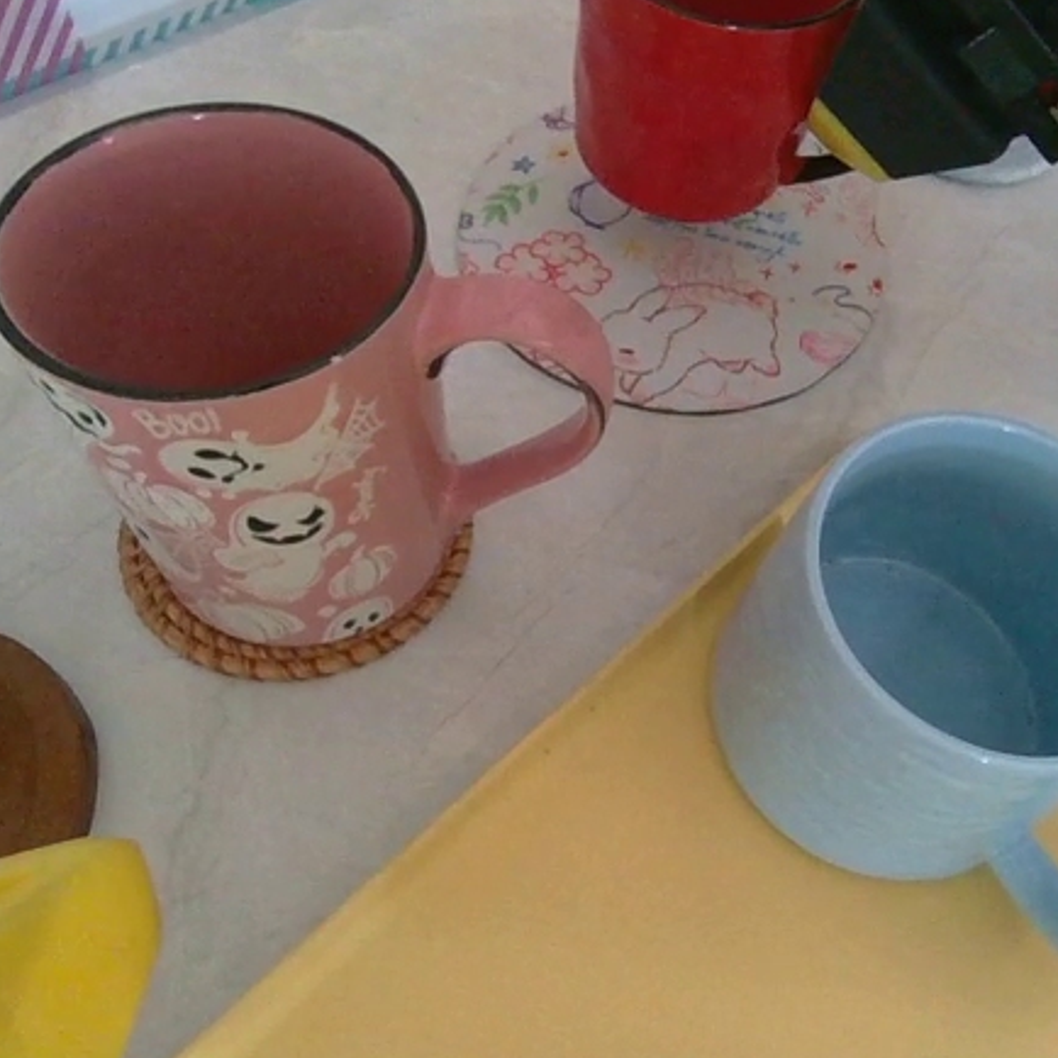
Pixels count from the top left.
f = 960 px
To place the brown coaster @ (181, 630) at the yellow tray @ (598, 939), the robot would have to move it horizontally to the right in the image.
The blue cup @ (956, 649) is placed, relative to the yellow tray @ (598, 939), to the right in this shot.
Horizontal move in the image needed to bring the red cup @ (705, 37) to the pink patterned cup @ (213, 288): left.
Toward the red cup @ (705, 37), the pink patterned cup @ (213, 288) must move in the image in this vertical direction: up.
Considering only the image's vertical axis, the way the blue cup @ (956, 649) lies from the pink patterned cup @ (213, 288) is down.
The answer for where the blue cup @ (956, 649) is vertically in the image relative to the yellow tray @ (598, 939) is up.
